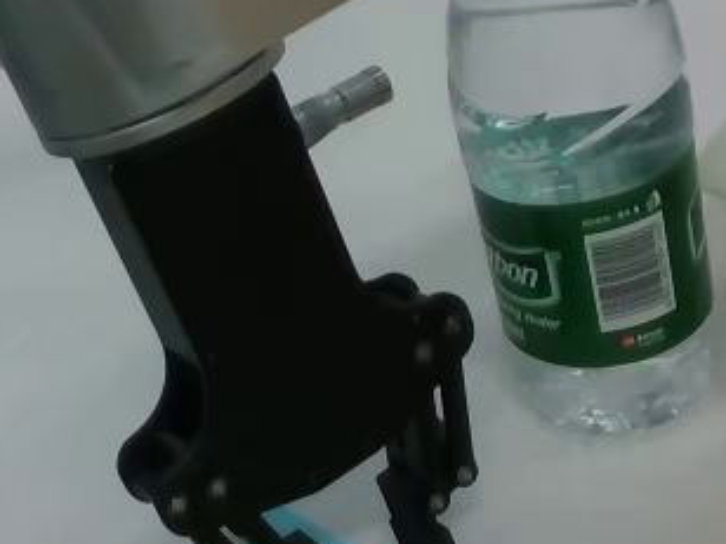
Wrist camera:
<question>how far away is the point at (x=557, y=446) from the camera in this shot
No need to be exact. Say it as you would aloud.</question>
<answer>forty-one centimetres</answer>
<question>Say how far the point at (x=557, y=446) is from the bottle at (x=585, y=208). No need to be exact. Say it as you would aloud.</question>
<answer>eight centimetres</answer>
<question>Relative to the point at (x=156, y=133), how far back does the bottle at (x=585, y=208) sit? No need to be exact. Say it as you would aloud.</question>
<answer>ten centimetres</answer>
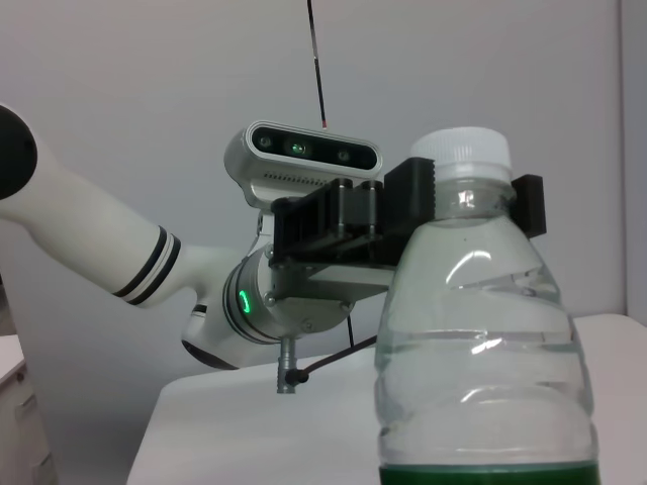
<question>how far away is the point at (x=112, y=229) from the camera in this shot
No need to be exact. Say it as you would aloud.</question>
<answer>thirty-six centimetres</answer>
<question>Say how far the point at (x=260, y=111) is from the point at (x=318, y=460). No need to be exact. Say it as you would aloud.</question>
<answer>thirty-nine centimetres</answer>
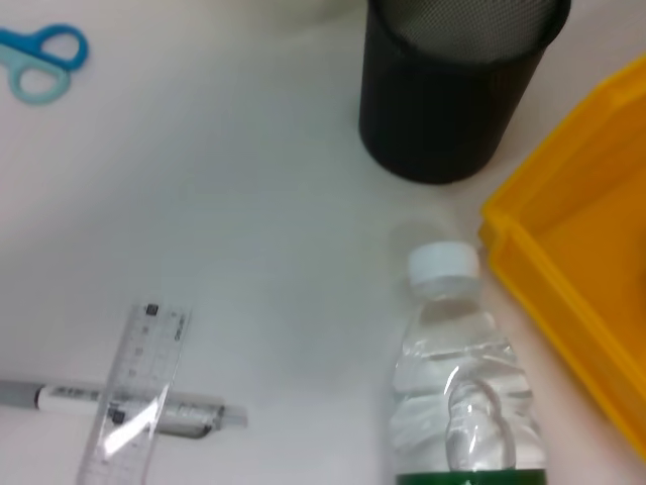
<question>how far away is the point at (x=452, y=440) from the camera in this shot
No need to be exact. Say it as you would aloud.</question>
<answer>twenty-five centimetres</answer>
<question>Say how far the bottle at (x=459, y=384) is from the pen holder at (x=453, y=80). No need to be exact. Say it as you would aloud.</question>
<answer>twelve centimetres</answer>
